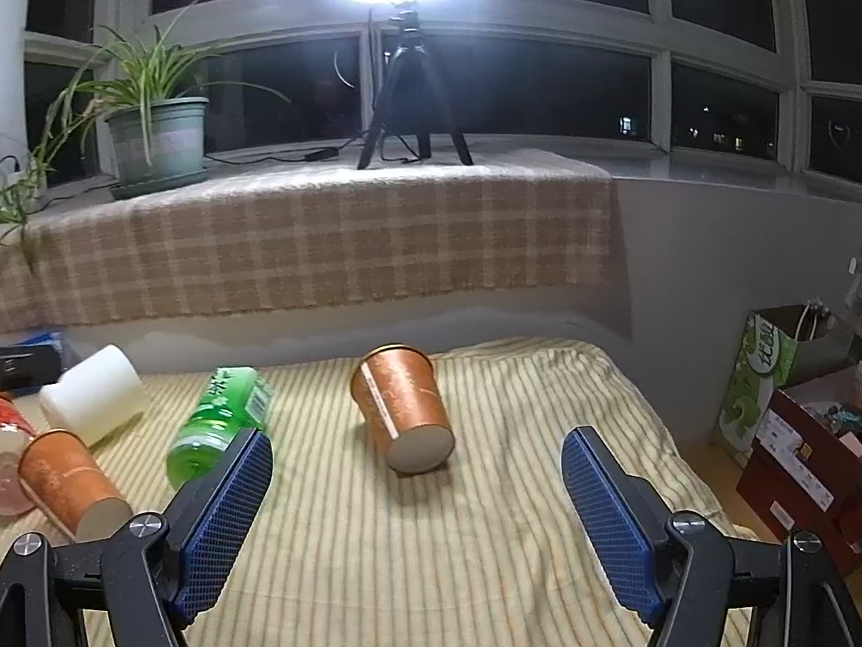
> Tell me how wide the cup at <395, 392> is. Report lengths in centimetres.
about 5.6cm
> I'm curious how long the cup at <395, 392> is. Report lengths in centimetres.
about 10.1cm
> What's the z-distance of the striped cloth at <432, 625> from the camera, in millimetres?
about 201mm
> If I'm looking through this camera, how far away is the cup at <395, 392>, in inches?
about 12.6in
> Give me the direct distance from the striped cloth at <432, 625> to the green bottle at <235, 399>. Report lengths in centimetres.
about 21.1cm
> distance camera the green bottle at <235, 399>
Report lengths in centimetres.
about 31.6cm
